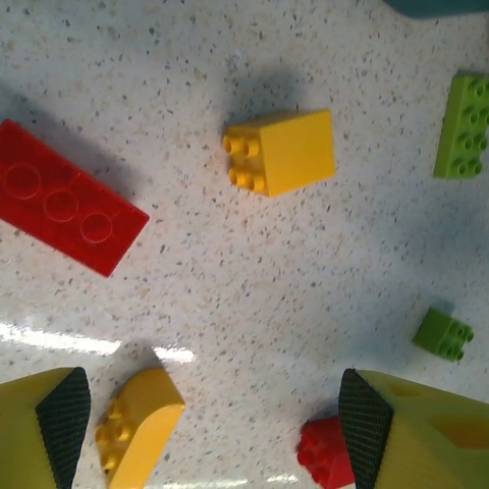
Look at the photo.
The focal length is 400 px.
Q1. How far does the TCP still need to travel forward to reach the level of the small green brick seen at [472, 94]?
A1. It's 193 millimeters.

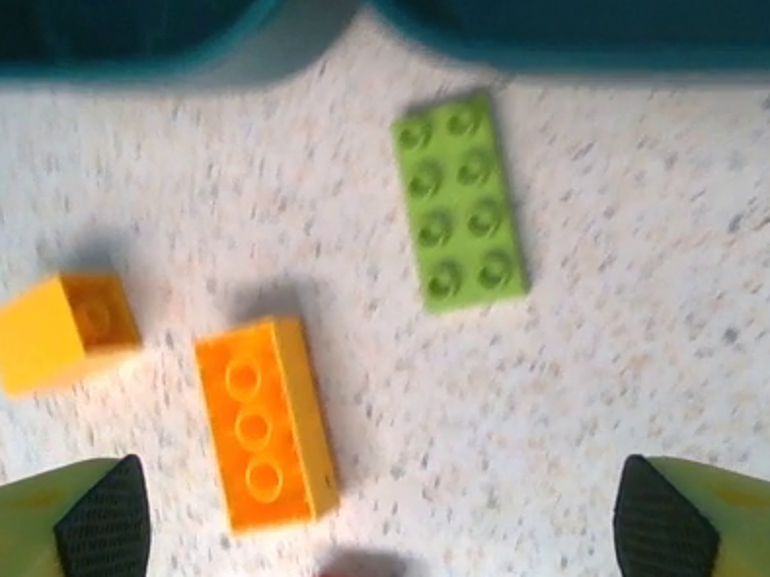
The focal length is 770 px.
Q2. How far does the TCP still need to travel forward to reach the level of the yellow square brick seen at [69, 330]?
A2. It's 147 millimeters.

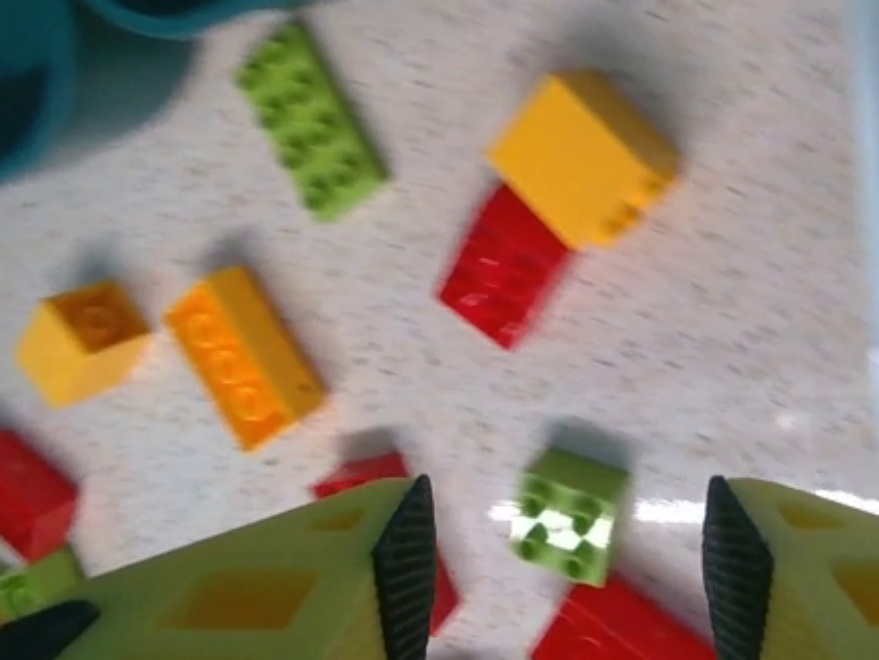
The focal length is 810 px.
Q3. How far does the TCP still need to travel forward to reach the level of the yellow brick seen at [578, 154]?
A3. It's 131 millimeters.

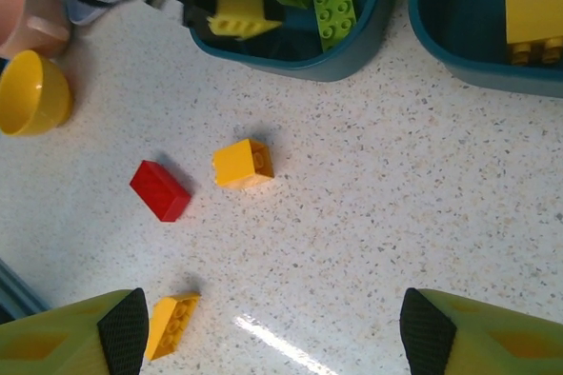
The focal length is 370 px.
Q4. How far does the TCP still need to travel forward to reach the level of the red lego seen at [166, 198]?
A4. It's 239 millimeters.

